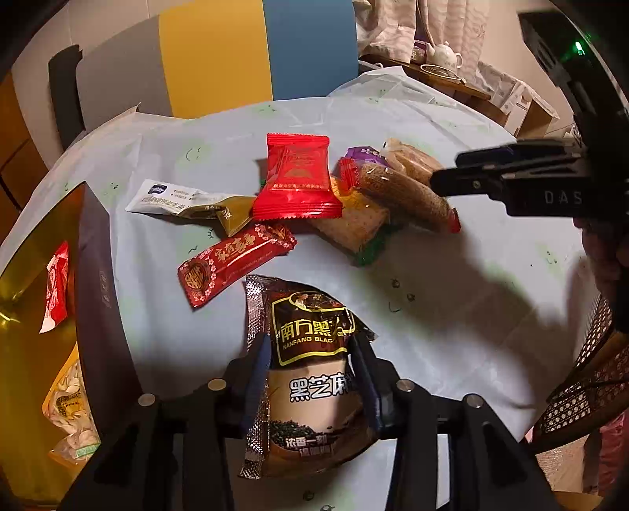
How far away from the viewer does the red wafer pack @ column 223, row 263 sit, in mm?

147 millimeters

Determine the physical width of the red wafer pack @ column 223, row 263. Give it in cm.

2.8 centimeters

